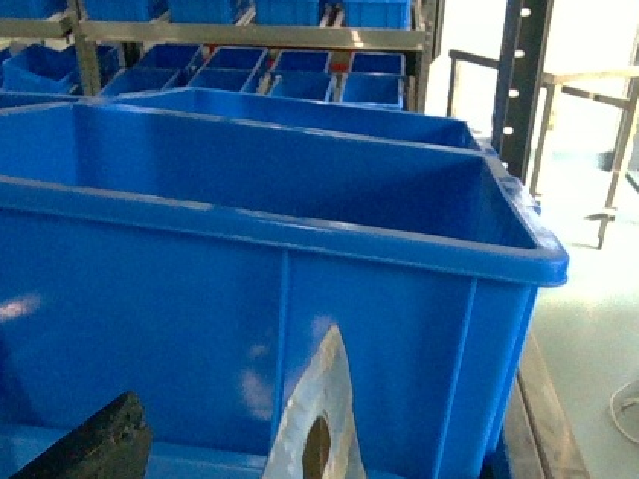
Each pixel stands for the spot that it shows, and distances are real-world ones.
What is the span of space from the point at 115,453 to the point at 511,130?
2.426 ft

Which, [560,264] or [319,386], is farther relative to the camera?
[560,264]

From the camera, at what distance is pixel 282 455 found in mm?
167

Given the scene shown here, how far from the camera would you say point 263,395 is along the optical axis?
35.1 centimetres

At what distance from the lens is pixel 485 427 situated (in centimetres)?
34.6

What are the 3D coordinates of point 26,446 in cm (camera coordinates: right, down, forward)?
(-17.5, 12.4, 36.4)

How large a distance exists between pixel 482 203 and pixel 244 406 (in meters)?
0.312

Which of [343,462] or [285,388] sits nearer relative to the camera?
[343,462]

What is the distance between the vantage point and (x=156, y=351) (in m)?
0.350

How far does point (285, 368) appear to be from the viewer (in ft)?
1.130

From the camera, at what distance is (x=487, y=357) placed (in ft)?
1.074

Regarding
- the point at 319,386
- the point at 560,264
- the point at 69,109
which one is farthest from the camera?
the point at 69,109

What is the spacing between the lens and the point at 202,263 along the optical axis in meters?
0.329

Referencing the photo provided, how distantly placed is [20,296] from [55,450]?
1.002 feet

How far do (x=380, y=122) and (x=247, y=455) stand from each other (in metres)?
0.631

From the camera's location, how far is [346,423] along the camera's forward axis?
9.52 inches

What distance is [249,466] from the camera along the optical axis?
348 mm

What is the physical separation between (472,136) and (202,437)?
586 mm

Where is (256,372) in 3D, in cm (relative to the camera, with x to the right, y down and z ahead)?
(-3.5, 7.7, 34.6)

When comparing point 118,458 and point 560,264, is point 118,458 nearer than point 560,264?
Yes

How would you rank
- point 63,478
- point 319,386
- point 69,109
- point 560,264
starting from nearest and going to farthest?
1. point 63,478
2. point 319,386
3. point 560,264
4. point 69,109

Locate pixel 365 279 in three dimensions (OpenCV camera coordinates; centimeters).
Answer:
(2.4, 2.2, 31.9)

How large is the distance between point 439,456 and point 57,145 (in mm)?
523
